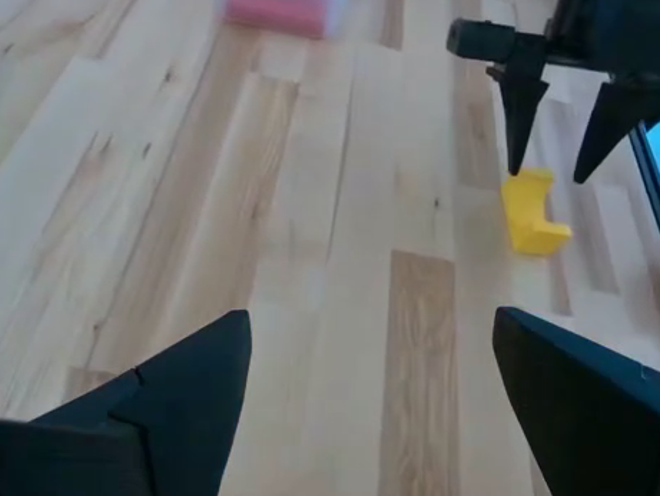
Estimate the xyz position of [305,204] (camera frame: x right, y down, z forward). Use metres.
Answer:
(-0.017, -0.031, 0.331)

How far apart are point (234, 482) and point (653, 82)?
34.5 centimetres

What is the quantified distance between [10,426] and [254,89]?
1.224 feet

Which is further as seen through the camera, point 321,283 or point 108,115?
point 108,115

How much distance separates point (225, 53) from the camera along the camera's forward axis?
1.301ft

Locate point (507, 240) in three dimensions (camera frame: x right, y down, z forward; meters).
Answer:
(0.134, -0.006, 0.350)

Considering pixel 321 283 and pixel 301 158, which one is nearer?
pixel 321 283

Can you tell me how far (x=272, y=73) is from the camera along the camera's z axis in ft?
1.297

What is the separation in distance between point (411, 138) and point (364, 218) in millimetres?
99

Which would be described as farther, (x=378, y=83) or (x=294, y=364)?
(x=378, y=83)

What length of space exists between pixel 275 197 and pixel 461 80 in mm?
233

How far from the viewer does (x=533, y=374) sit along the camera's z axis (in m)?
0.089

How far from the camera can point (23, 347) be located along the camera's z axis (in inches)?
9.65

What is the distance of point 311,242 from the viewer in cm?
31.5

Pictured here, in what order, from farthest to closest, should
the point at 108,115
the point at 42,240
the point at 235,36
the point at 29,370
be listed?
the point at 235,36, the point at 108,115, the point at 42,240, the point at 29,370

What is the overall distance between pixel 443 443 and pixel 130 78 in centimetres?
34.3

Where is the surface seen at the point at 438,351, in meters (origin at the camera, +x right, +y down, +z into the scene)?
(0.068, 0.065, 0.291)

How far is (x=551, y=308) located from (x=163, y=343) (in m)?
0.258

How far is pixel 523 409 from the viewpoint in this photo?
0.305ft

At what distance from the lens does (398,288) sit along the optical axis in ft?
1.015

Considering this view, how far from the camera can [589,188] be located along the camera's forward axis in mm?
399

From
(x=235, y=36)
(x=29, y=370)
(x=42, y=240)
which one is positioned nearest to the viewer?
(x=29, y=370)

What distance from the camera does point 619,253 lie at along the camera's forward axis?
14.41 inches
